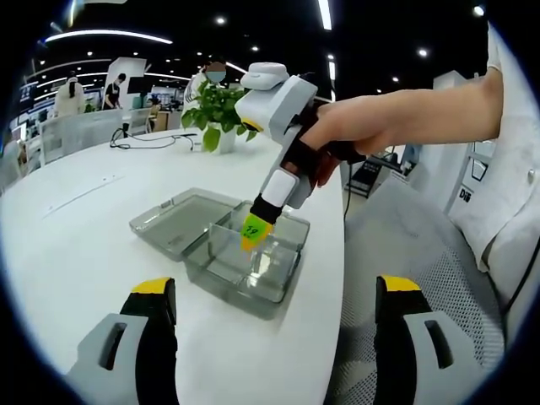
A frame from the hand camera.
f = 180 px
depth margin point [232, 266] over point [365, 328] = 0.070 meters
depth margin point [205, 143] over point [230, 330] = 0.462 meters
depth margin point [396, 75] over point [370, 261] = 2.279 meters
